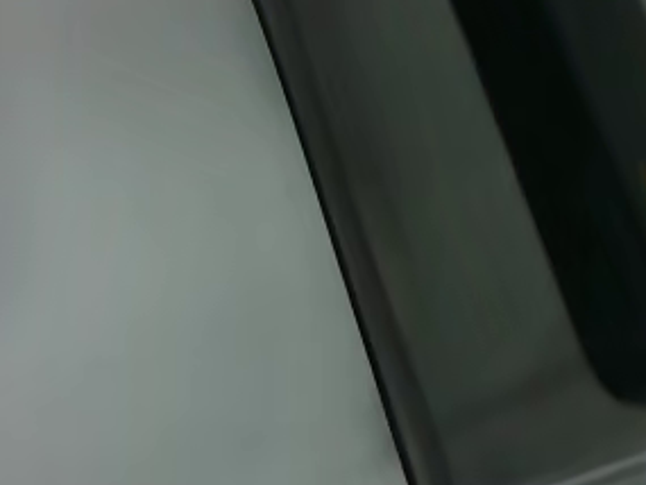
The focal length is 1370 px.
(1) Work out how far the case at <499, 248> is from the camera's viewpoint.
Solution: approx. 0.316 m
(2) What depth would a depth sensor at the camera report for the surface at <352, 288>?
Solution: approx. 0.320 m
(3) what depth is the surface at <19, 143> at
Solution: approx. 0.353 m
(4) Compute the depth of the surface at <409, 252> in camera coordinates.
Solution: approx. 0.319 m
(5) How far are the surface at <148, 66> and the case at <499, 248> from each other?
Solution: approx. 0.104 m
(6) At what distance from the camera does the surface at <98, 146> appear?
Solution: approx. 0.348 m
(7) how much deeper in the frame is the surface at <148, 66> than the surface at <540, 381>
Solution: approx. 0.051 m
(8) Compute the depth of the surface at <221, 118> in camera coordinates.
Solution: approx. 0.344 m
